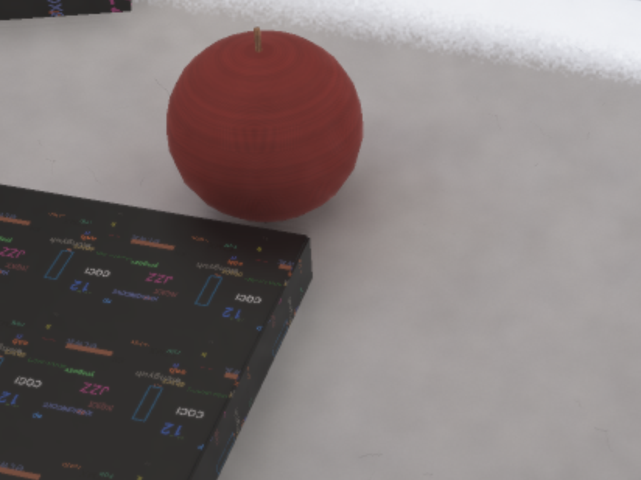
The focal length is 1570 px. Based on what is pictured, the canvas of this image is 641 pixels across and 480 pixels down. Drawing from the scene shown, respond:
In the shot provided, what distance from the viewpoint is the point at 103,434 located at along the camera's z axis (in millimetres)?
545

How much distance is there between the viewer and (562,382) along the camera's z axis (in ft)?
1.913

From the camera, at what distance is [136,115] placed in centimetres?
72.6

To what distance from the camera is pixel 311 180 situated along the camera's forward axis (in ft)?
2.055

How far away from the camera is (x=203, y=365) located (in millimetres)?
568

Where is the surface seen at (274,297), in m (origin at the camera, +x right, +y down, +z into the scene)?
(-0.017, 0.022, 0.594)

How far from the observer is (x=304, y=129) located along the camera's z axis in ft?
2.023

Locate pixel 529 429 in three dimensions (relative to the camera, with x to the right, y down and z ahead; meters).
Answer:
(0.076, 0.069, 0.566)

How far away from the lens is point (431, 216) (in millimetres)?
661

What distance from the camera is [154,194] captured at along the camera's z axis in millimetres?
681

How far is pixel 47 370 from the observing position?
0.570 metres

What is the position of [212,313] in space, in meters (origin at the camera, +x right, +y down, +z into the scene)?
(-0.040, 0.027, 0.589)
